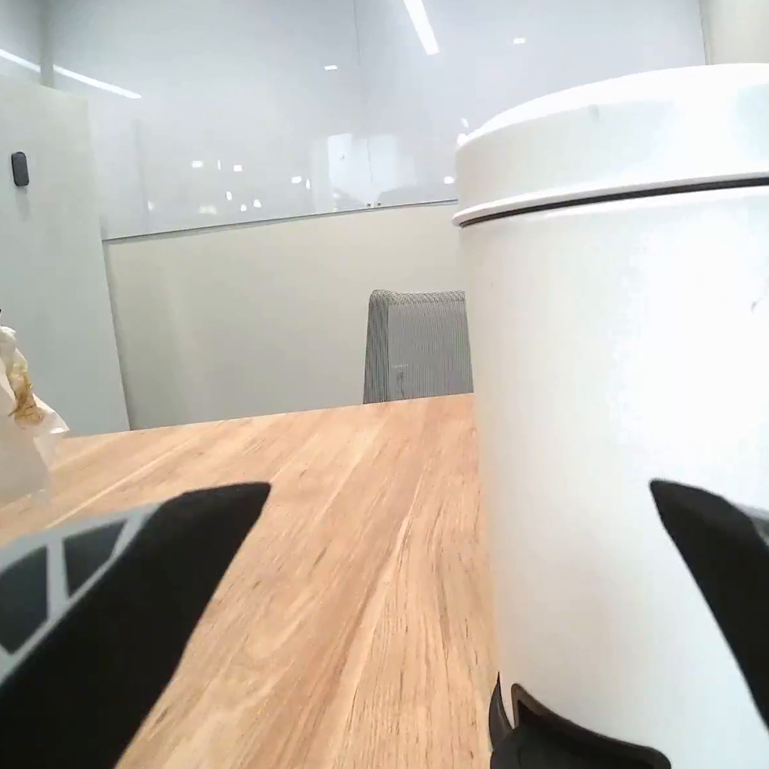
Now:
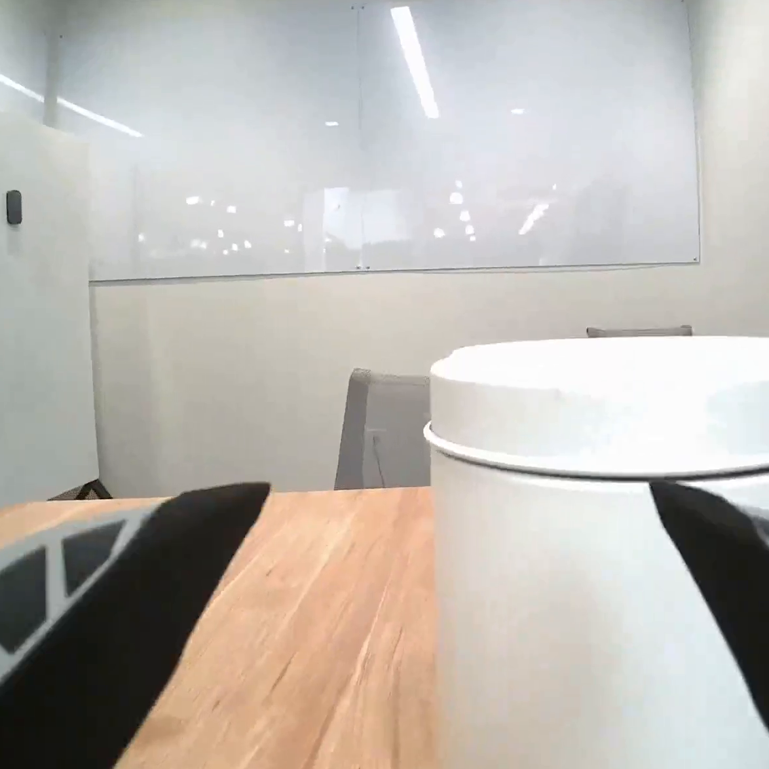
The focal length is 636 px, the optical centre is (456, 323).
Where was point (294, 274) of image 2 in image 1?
[304, 218]
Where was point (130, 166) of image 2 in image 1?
[131, 121]
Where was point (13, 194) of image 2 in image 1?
[18, 156]
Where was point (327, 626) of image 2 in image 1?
[364, 512]
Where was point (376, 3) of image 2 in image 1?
out of view
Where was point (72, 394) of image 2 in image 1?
[94, 354]
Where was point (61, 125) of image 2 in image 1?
[59, 86]
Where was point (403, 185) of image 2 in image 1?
[407, 118]
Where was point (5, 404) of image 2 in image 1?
[29, 366]
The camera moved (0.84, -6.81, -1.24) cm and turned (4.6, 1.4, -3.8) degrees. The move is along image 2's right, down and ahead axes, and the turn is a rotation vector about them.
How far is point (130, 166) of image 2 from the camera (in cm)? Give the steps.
Match in image 1: (131, 121)
Lens distortion: too large to triangulate
Estimated depth ≈ 287.5 cm
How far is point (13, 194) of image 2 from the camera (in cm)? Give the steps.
Match in image 1: (18, 156)
Lens distortion: too large to triangulate
Estimated depth ≈ 221.3 cm
